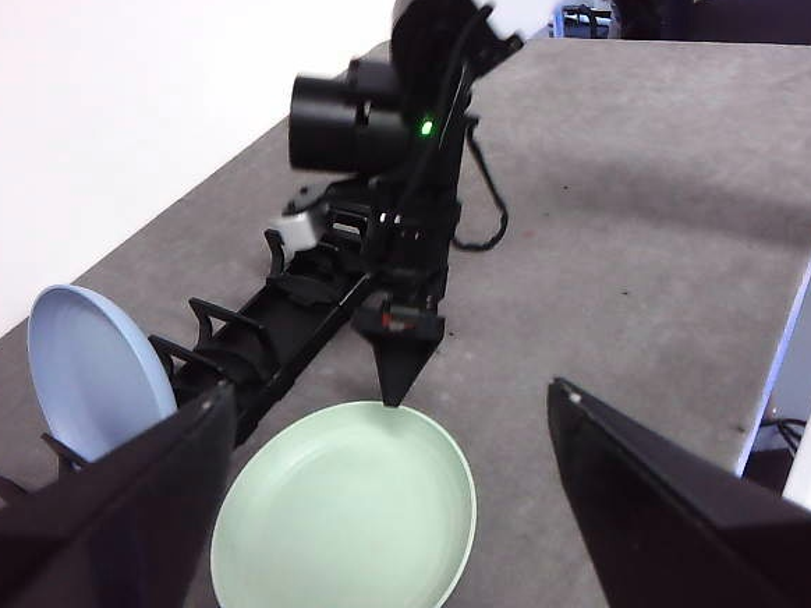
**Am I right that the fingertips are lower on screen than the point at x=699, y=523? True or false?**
False.

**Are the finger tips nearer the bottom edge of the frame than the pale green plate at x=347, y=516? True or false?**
False.

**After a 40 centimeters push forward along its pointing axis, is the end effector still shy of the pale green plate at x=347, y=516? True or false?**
False.

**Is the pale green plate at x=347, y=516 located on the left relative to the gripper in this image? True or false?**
True.

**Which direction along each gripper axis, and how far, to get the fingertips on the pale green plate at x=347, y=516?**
Left 3.5 centimeters, then down 27.3 centimeters, then forward 27.6 centimeters.

